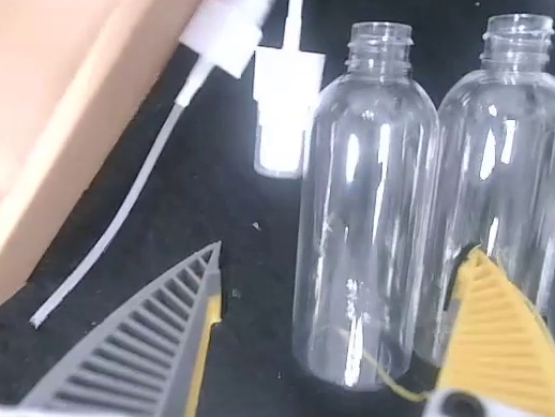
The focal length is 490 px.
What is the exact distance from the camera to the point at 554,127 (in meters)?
0.138

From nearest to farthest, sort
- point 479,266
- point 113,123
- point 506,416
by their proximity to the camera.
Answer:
point 506,416
point 479,266
point 113,123

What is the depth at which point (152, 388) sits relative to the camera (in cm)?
8.8

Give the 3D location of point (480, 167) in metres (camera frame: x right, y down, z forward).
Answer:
(0.061, -0.012, 0.145)

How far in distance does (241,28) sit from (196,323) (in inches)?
4.04

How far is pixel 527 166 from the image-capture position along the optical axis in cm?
14.2

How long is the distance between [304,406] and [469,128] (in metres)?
0.133

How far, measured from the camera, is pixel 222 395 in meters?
0.210

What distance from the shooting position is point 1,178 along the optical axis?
194 millimetres

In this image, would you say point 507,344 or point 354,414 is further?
point 354,414

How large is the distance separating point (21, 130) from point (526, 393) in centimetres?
18.8

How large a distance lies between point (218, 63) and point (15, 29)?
0.267 ft

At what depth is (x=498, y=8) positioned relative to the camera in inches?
6.69

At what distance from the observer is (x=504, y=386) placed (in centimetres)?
8.7

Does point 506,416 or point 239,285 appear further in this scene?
point 239,285

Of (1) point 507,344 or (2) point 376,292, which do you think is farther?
(2) point 376,292

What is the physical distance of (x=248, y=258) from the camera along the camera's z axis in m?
0.196

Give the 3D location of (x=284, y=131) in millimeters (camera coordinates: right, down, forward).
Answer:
(2, -27, 170)

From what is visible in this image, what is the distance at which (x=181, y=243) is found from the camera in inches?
7.77

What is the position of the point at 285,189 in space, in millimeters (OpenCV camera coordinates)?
(3, -8, 189)

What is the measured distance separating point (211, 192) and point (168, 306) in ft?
0.295

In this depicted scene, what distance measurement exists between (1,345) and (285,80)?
0.165m

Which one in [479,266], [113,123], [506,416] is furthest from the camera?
[113,123]
